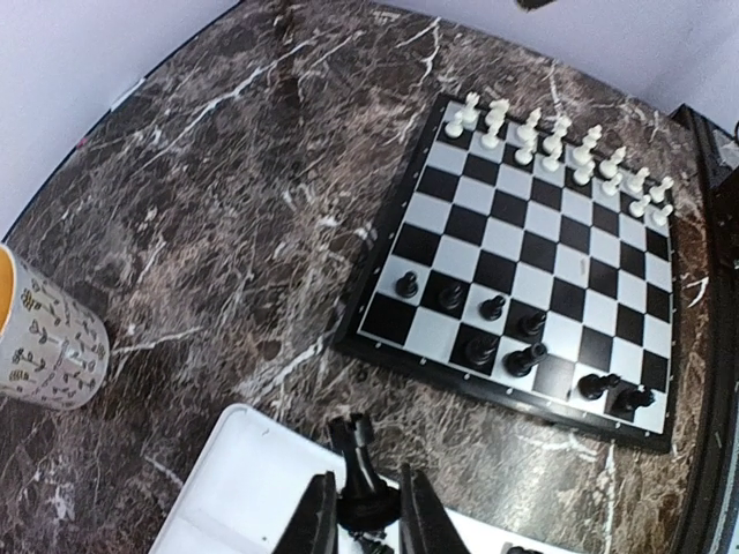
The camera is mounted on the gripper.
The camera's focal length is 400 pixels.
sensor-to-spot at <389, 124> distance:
37.4 cm.
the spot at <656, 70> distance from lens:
43.1 cm.
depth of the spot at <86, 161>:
35.5 cm.
